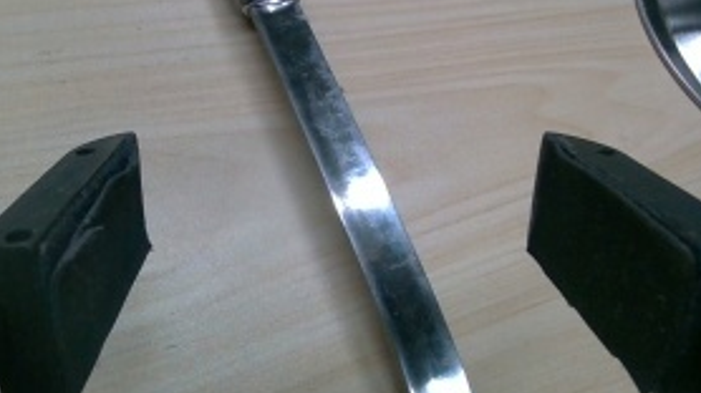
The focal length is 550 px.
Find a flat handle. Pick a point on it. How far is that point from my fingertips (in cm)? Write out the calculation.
Where the fingertips would meet: pixel (331, 167), depth ~ 11.4 cm
Flat handle: pixel (344, 170), depth ~ 16.2 cm
Forward = object depth - fingertip depth = 16.2 - 11.4 = 4.8 cm
Right of the fingertips ~ 0.8 cm
Down from the fingertips ~ 0.4 cm
Distance = sqrt(forward**2 + right**2 + down**2) = sqrt(4.8**2 + 0.8**2 + 0.4**2) = 4.9 cm
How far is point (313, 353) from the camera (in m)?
0.144
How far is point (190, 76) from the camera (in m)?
0.173
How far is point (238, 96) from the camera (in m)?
0.174
